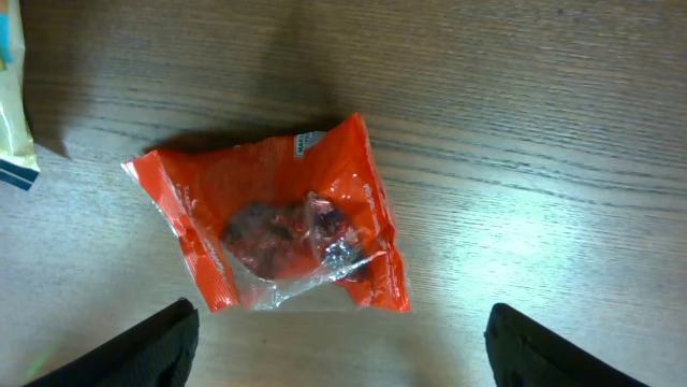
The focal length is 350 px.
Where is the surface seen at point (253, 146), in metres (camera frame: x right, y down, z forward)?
(-0.046, -0.024, 0.184)

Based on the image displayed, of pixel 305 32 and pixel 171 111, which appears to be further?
pixel 171 111

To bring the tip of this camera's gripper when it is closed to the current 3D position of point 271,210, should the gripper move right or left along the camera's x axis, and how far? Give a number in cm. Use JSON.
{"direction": "left", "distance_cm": 3.3}

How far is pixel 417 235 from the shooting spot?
0.22m

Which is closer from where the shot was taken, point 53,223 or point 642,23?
point 642,23

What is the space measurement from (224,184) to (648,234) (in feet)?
0.80

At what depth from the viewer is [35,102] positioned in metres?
0.19

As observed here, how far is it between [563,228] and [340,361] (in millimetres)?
198

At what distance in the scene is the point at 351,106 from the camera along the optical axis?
0.18m

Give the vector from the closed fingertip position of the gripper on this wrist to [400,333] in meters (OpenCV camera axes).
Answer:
(0.047, 0.073, 0.172)

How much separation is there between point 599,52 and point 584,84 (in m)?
0.01

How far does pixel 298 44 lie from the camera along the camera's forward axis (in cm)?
16.6

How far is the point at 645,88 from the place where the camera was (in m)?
0.16

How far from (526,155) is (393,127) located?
73mm

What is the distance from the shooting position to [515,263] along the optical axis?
223 mm

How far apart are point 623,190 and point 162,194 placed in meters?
0.25

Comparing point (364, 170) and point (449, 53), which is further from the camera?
point (449, 53)

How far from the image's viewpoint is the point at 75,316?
0.29 metres

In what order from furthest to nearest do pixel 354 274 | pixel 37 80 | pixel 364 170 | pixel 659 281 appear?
pixel 659 281
pixel 37 80
pixel 354 274
pixel 364 170

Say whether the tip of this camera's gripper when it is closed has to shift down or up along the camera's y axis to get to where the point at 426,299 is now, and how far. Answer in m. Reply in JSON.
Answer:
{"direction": "down", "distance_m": 0.040}

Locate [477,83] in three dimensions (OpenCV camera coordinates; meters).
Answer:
(0.066, -0.053, 0.169)

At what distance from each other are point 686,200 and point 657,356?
0.14 m

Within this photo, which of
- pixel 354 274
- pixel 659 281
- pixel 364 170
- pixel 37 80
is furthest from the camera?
pixel 659 281

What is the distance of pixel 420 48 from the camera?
16.3 cm

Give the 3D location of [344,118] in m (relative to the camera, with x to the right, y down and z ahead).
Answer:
(0.002, -0.039, 0.183)

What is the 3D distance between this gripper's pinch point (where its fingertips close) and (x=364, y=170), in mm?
62

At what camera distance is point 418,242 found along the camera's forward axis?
0.723 ft
